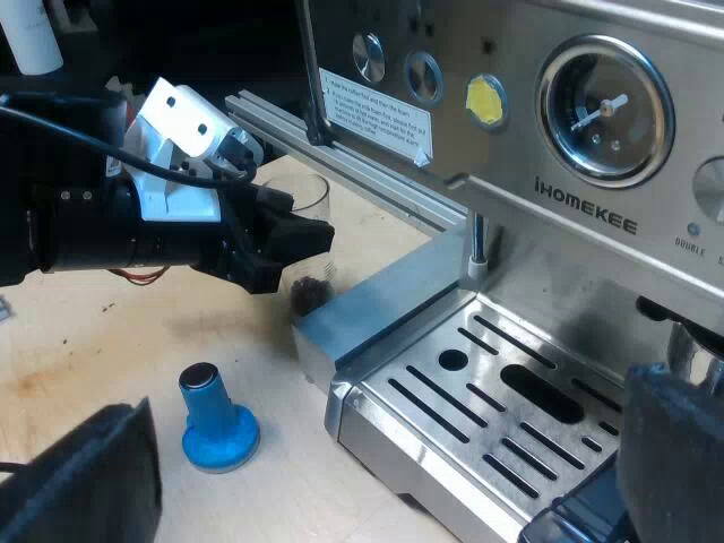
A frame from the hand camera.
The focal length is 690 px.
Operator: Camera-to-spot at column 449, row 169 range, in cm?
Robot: 27.0
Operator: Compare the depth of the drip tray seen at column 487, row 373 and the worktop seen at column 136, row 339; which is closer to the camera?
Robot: drip tray
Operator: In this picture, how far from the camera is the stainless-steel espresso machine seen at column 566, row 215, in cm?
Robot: 23.5
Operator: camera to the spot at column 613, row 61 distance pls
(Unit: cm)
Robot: 19.3
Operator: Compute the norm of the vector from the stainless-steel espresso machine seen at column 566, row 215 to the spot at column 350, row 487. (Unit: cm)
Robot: 27.1
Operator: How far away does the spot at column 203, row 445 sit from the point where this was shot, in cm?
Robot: 45.8
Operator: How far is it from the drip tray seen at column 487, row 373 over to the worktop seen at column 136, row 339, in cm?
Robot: 29.7
